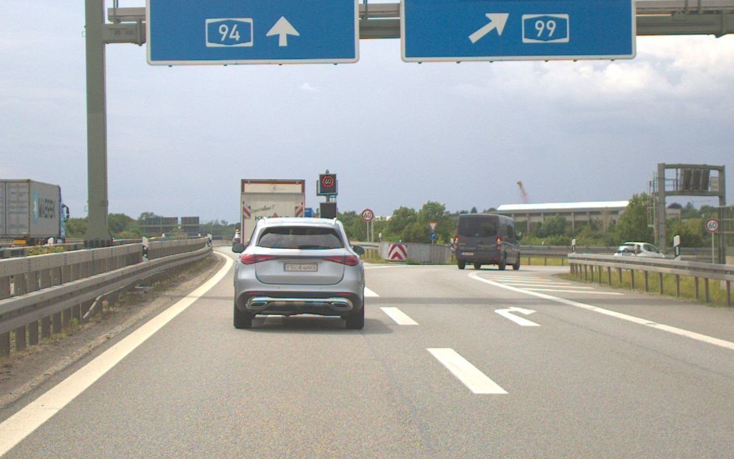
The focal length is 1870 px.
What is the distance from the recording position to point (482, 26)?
4229 centimetres

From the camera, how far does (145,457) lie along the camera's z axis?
39.6 feet

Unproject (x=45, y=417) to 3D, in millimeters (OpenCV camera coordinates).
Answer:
(-2508, 1453, 14546)

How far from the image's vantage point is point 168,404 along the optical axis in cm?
1579

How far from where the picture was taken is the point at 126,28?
139 feet

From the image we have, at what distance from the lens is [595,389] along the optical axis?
57.4ft

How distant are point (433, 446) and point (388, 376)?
5932 millimetres

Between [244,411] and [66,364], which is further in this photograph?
[66,364]

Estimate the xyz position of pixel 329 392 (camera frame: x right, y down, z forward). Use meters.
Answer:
(-0.34, 1.47, 17.00)

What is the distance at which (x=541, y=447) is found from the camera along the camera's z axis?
12.9 m

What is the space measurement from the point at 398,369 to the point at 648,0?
2453cm

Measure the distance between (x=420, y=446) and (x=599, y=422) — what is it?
7.20 feet

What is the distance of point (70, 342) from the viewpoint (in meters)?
24.6

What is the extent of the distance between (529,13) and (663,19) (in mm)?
3124

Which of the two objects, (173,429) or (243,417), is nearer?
(173,429)

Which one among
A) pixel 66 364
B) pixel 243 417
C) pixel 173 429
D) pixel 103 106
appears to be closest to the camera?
pixel 173 429

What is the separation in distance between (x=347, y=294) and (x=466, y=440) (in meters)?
12.4

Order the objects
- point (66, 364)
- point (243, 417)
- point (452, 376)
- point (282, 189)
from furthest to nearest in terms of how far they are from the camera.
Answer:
point (282, 189) → point (66, 364) → point (452, 376) → point (243, 417)

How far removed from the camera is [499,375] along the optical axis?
19.1 m

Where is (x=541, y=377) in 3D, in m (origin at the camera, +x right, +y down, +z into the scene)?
(1.76, 1.48, 18.91)

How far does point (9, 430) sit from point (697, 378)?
8024 mm

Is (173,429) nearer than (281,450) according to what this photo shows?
No

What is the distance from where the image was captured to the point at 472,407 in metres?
15.6
